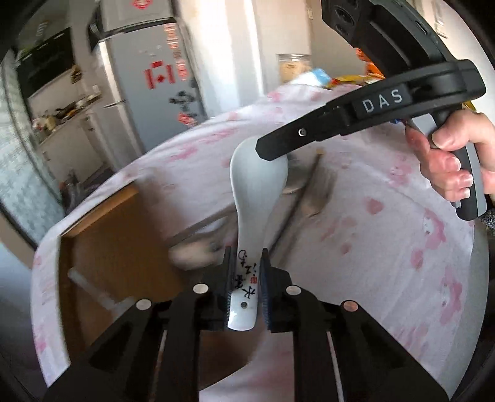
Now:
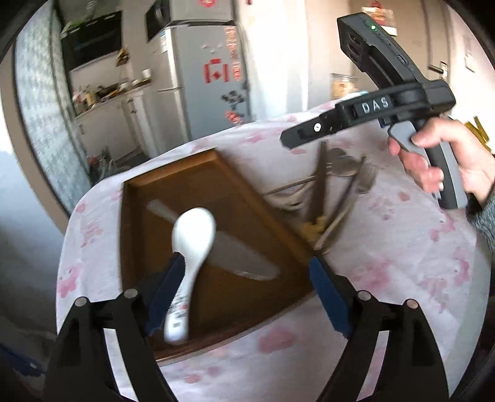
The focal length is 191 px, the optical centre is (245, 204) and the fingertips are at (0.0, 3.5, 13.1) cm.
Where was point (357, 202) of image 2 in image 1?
[304, 231]
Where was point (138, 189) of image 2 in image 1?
[75, 239]
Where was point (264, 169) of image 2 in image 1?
[195, 195]
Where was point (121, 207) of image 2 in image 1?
[58, 266]
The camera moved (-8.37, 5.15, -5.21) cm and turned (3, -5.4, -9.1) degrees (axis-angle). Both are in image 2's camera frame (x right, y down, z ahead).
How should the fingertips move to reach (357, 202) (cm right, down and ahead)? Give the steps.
In image 1: (304, 231)
Lens distortion: large, but it has little effect on this depth
With the camera's turn undone = (304, 231) rotated by (-3, 5.4, 9.1) degrees = (319, 253)
Shift in y = 253 - 202 = 51 px
Pixels from centre = 253 - 204 = 49 px
Depth = (focal length * move down - pixels from centre * move ahead) / shift = (191 * 5.15 - 49 * (-5.21)) / 51 = (983.65 - (-255.29)) / 51 = 1238.94 / 51 = 24.3 cm
Right of the camera ≈ 16.3 cm
Down from the camera ≈ -0.3 cm
From the fingertips = (right, down, depth) - fingertips = (16.3, -0.3, 24.3) - (0.0, 3.5, 13.1) = (16.3, -3.8, 11.2) cm
Between the fingers? no
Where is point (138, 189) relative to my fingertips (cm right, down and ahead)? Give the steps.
In image 1: (75, 239)
Lens distortion: too large to triangulate
Estimated depth ≈ 28.1 cm
Right of the camera ≈ -17.9 cm
Down from the camera ≈ -2.6 cm
From the fingertips = (right, down, depth) - fingertips = (-17.9, -2.6, 28.1) - (0.0, 3.5, 13.1) = (-17.9, -6.1, 15.0) cm
Between the fingers? no
